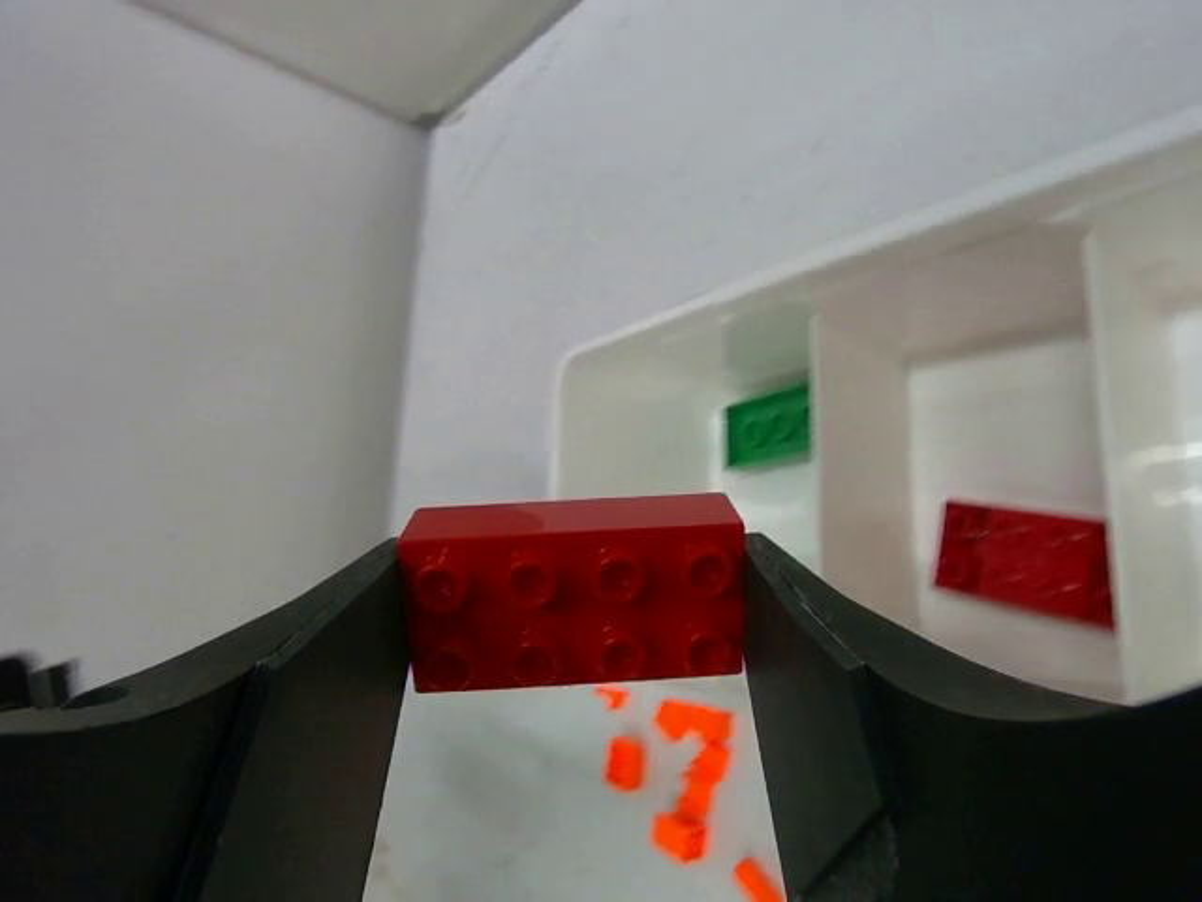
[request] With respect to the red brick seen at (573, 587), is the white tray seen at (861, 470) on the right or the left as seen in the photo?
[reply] right
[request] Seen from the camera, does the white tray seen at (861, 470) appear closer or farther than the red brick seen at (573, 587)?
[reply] farther
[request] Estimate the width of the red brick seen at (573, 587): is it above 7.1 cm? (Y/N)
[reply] N
